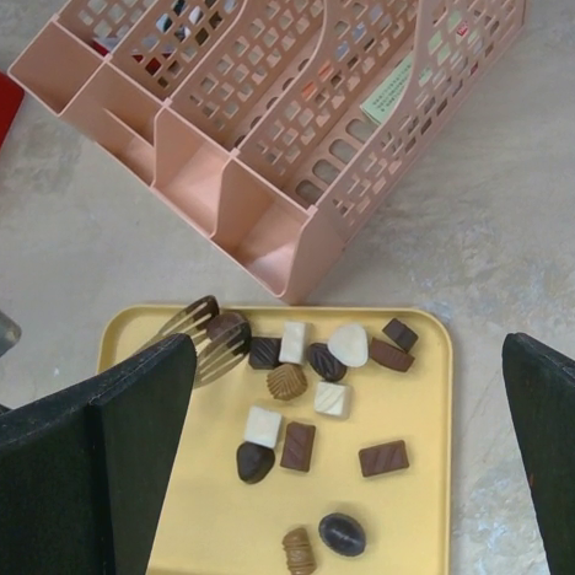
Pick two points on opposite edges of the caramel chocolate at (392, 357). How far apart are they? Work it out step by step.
True size ~ 3.3 cm
Edge pixels: (370, 347), (410, 366)
Size in pixels = sqrt((410 - 370)**2 + (366 - 347)**2) = 44 px
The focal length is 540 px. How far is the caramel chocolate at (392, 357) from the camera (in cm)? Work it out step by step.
Depth = focal length * true size / size in pixels = 540 * 3.3 / 44 = 40.5 cm
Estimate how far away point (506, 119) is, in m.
0.446
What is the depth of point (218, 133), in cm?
47.9
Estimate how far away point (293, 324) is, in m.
0.433
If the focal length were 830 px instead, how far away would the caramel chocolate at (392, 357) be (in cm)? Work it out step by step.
Depth = focal length * true size / size in pixels = 830 * 3.3 / 44 = 62.2 cm
